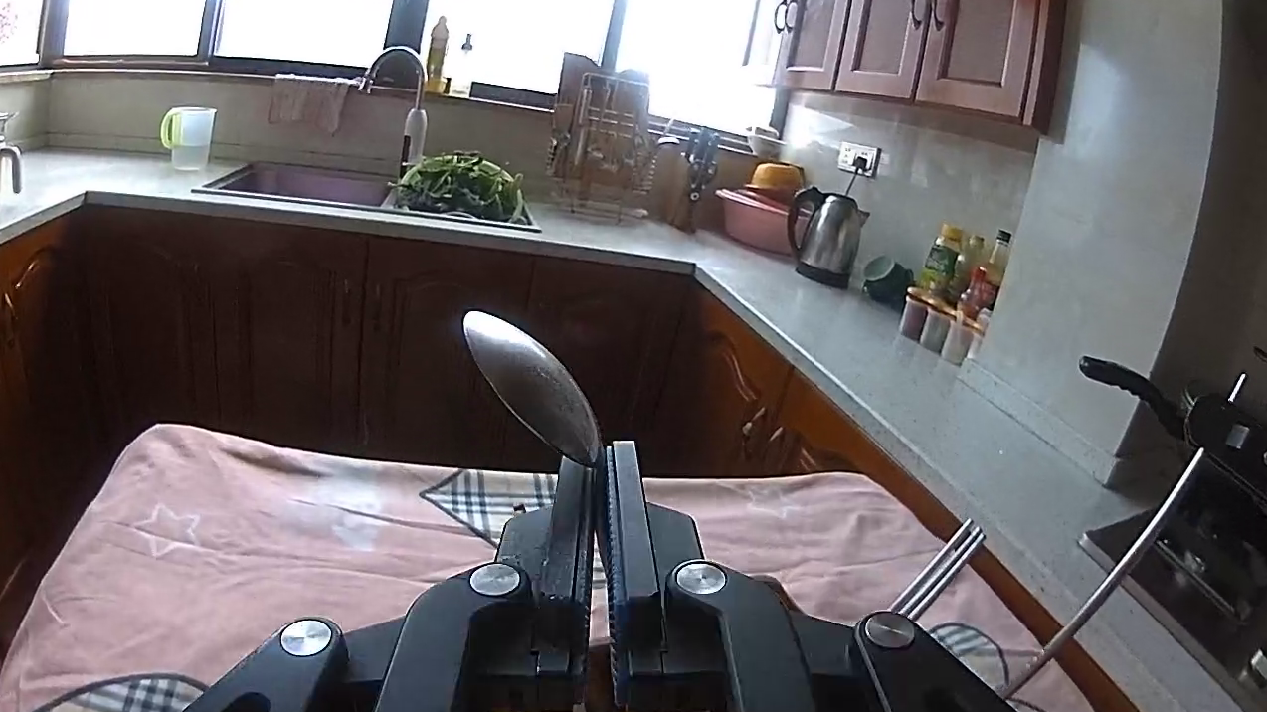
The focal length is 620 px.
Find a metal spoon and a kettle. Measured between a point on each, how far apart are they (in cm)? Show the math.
Metal spoon: pixel (518, 366), depth ~ 10.5 cm
Kettle: pixel (827, 250), depth ~ 141.0 cm
Gap in the image plane ~ 60.3 cm
Depth gap = 141.0 - 10.5 = 130.5 cm
Total distance = sqrt(gap in the image plane**2 + depth gap**2) = sqrt(60.3**2 + 130.5**2) = 143.8 cm
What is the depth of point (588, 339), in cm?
134.3
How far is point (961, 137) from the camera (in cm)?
121.5
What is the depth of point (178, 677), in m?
0.253
